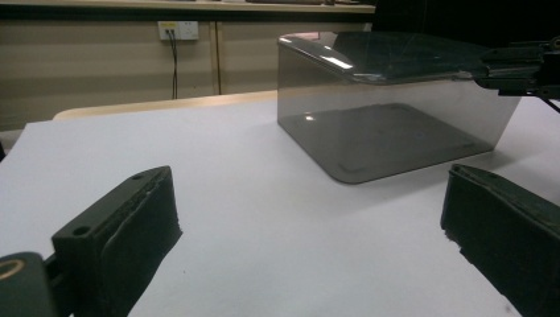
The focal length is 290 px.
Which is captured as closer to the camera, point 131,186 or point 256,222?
point 131,186

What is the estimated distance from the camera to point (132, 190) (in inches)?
2.87

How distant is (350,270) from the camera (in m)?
0.186

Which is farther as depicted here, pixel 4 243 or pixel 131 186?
pixel 4 243

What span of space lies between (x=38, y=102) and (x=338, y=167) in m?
1.458

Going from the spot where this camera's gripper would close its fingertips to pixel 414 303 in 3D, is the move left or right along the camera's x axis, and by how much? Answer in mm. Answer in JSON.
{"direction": "right", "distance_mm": 69}

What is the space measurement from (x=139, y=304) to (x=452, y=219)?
0.538ft

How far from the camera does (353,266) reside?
0.189 m

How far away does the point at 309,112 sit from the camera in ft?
0.938

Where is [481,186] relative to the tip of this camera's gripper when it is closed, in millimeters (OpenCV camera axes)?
(45, 0, -37)

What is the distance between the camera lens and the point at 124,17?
0.911 m

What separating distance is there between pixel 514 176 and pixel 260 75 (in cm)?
144.9

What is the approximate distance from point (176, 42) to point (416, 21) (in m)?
1.133

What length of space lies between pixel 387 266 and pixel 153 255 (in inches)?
6.32

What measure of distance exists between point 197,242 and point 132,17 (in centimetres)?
97.8

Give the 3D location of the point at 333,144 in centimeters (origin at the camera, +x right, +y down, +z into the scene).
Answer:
(4.7, -1.3, 25.6)

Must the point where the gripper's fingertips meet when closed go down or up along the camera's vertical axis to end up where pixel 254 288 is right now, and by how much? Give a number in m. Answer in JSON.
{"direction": "down", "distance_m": 0.070}

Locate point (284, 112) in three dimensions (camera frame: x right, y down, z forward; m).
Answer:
(0.005, -0.055, 0.343)

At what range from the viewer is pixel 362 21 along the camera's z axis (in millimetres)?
1282

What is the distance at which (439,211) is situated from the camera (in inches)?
9.34

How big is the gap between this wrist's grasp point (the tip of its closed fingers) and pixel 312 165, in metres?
0.177

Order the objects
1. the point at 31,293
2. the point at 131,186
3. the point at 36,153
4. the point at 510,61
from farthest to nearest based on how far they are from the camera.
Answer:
the point at 36,153
the point at 510,61
the point at 131,186
the point at 31,293

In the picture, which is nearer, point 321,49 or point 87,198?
point 87,198

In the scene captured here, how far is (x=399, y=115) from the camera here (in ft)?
0.778

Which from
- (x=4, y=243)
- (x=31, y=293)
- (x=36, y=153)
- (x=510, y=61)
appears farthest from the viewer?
(x=36, y=153)

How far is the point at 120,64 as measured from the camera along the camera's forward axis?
1.265 m

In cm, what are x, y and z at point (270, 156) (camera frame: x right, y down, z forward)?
(-1.1, -0.3, 30.1)
